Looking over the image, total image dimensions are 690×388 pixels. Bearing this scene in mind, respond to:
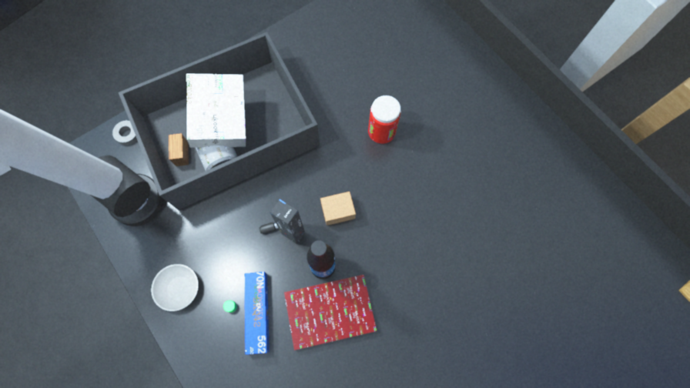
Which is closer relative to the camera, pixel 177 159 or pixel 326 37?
pixel 177 159

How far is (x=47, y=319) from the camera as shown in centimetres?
173.6

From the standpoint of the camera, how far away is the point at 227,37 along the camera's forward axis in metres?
2.157

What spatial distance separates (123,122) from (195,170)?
0.238 m

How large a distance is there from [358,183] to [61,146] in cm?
65.3

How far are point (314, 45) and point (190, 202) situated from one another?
1.869ft

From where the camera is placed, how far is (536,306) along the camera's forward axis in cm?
106.0

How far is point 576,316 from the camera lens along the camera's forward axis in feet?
3.456

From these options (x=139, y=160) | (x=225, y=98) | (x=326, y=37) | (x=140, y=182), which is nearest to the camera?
(x=140, y=182)

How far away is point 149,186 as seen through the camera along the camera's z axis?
3.390 feet

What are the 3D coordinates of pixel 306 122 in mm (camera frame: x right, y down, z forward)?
(-103, -188, 1176)

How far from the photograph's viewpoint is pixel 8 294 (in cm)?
176.4

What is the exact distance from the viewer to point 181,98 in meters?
1.215

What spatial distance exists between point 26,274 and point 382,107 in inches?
64.43

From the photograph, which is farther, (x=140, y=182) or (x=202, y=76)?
(x=202, y=76)

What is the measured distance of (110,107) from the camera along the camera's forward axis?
203.1cm

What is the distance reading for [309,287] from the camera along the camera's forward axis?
105.1 cm

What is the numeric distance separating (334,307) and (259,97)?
60.4cm

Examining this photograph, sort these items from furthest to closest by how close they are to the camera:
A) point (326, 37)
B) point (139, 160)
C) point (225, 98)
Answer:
point (326, 37)
point (139, 160)
point (225, 98)

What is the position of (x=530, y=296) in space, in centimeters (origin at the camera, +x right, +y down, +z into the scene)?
(44.7, 24.7, 106.7)

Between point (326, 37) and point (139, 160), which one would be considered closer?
point (139, 160)

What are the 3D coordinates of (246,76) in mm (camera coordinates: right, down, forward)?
(-278, -330, 1249)

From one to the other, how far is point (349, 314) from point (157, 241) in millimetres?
506
